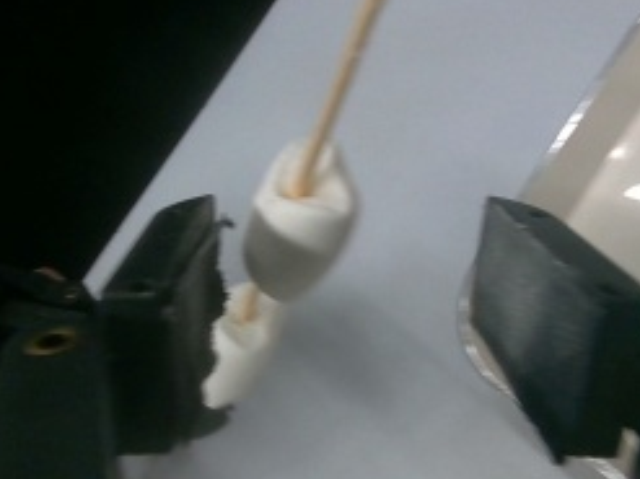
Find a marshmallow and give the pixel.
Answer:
(301, 223)

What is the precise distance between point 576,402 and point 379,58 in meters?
0.268

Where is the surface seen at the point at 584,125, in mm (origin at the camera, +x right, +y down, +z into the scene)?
(86, -37, 185)

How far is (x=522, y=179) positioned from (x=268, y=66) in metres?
0.253

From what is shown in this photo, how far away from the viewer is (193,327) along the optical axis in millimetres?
81

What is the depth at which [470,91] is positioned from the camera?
0.252m

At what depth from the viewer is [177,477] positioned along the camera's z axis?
0.274 m

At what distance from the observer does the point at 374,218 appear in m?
0.259

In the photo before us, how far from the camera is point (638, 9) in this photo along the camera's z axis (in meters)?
0.210

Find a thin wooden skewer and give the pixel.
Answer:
(364,19)

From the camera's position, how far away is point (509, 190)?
0.214 metres

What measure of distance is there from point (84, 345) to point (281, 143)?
0.947 feet

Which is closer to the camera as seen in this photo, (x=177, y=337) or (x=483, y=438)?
(x=177, y=337)

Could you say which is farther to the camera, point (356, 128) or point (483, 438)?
point (356, 128)

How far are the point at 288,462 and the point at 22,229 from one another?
33.45 inches

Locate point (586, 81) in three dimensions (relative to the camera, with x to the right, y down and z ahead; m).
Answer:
(0.099, -0.059, 0.212)

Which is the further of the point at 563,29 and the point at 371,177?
the point at 371,177

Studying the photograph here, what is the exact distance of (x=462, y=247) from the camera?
0.218 metres

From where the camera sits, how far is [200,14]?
831 mm
